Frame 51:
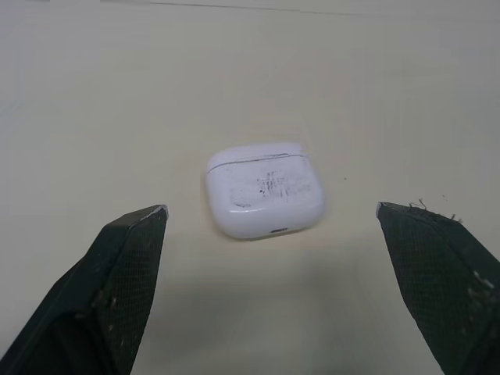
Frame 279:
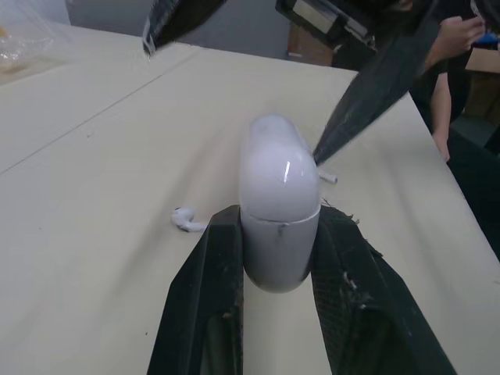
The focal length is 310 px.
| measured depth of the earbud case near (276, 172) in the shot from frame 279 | 72 mm. |
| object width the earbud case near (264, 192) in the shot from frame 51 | 47 mm. |
